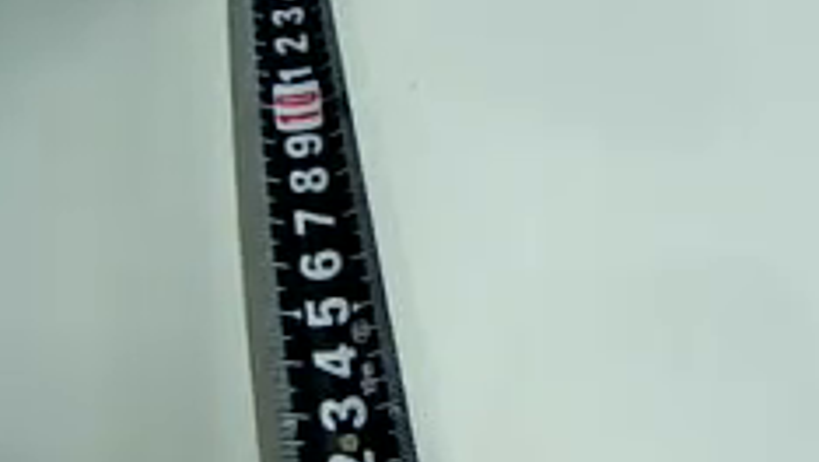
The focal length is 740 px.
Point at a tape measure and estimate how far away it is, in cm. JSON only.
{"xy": [337, 411], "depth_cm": 12.6}
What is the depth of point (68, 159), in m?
0.17
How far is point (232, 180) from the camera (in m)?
0.17
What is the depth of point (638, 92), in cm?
18.6
